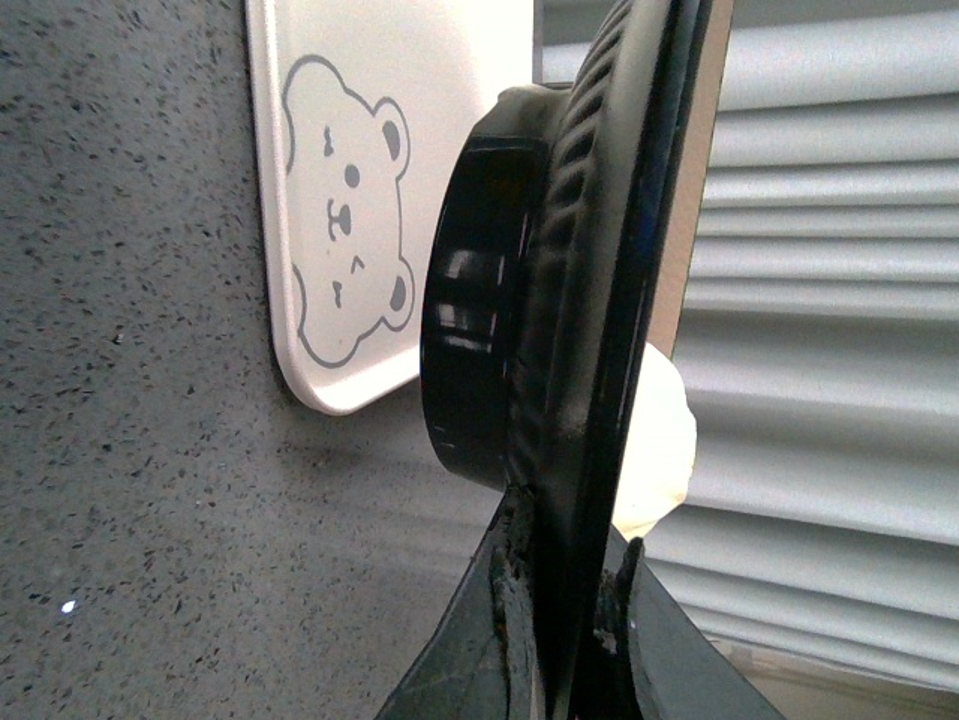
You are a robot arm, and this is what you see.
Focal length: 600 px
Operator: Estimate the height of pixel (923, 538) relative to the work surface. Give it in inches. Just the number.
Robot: 12.7
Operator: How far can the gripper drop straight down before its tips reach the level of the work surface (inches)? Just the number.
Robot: 4.3
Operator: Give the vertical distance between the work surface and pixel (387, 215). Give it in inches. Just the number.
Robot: 0.0
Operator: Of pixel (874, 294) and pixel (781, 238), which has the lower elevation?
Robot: pixel (781, 238)
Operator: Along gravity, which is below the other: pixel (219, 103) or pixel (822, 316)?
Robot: pixel (219, 103)
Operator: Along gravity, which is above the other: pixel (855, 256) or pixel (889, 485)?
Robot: pixel (889, 485)
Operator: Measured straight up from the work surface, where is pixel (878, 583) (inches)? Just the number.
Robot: 11.8
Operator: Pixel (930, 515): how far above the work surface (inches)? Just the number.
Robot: 12.7
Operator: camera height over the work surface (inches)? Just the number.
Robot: 5.2
